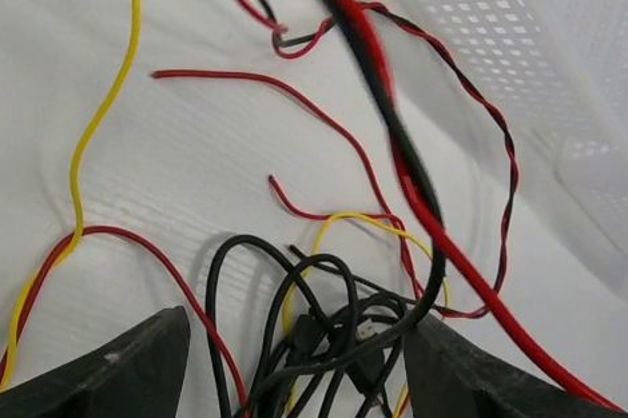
Q: Which way must the black coil at (325,343) move to reach the white basket at (485,16), left or right?
A: right
Q: If the robot picked up the white basket at (485,16) and carried it over to the black coil at (325,343), would it move up or down in the image?
A: down
